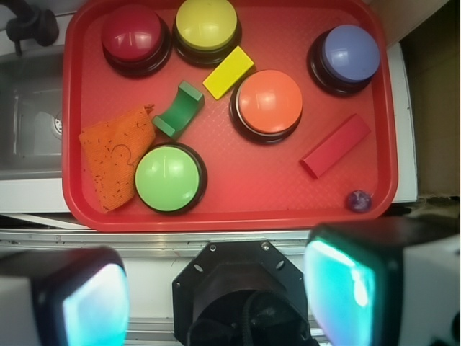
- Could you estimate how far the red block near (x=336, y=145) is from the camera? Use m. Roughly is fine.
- roughly 0.28m
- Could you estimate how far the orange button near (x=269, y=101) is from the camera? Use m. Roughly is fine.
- roughly 0.26m
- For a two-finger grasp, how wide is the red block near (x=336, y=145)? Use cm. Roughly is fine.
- roughly 3cm
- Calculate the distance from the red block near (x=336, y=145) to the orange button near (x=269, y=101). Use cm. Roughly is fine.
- roughly 10cm
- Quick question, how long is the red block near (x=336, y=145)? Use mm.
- roughly 95mm
